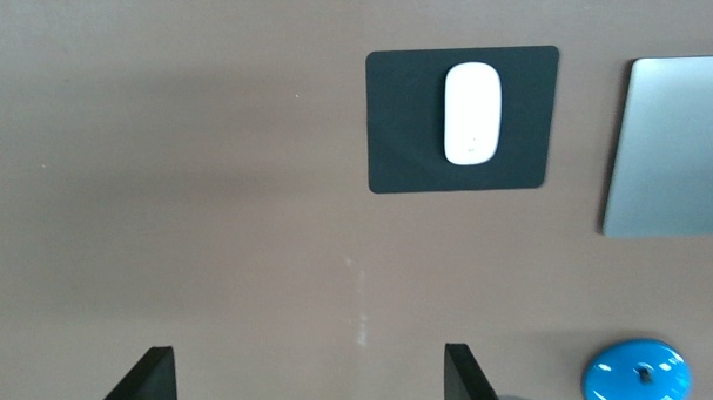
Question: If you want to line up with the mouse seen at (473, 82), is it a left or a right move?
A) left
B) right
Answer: B

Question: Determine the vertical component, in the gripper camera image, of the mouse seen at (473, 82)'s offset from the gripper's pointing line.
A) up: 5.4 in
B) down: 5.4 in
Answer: A

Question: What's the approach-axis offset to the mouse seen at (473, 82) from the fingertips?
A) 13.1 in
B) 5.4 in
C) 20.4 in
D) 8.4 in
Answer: A

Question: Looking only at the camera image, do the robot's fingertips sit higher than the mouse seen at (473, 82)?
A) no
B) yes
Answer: A

